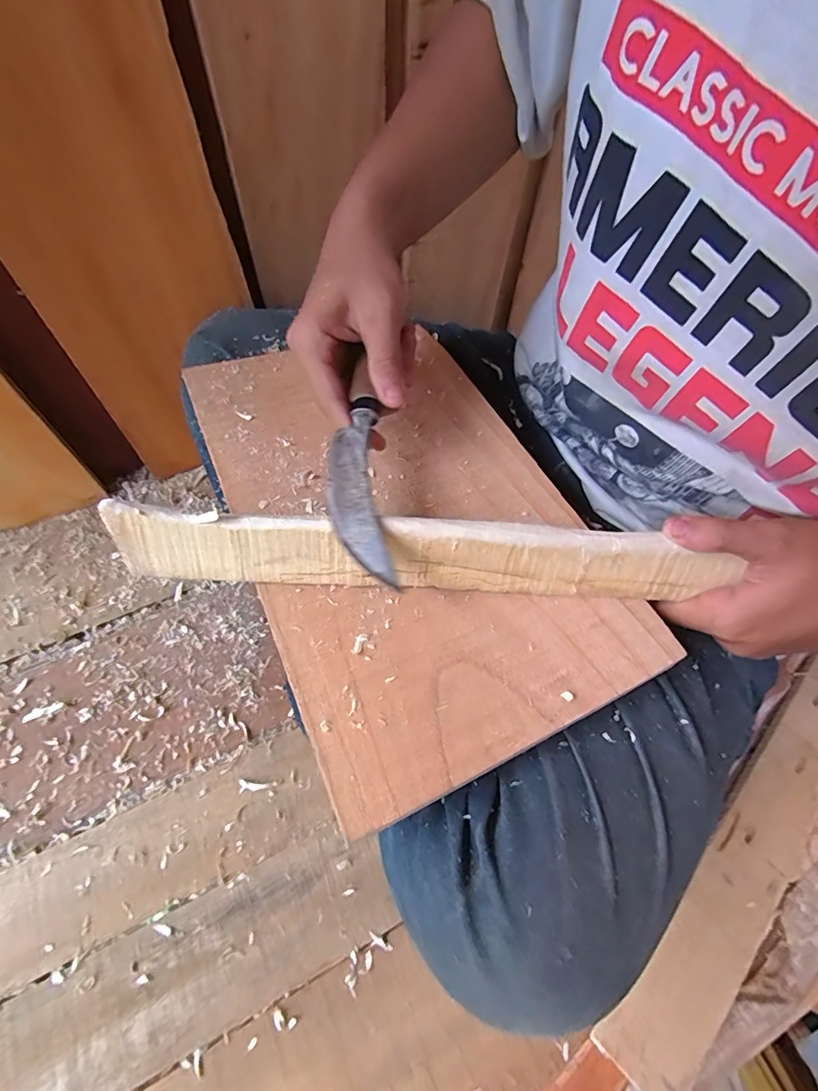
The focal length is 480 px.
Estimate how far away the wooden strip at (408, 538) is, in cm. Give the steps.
Endpoints: (111, 538), (742, 571)
Physical size ≈ 34.6 cm
Size in the image = √((742 − 111)² + (571 − 538)²) = 632 px
Depth = focal length × physical size ÷ size in the image = 480 × 34.6 ÷ 632 = 26.3 cm
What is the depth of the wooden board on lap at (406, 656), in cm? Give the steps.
Endpoints: (273, 353), (430, 804)
Physical size ≈ 30.6 cm
Size in the image = √((430 − 273)² + (804 − 353)²) = 478 px
Depth = focal length × physical size ÷ size in the image = 480 × 30.6 ÷ 478 = 30.7 cm
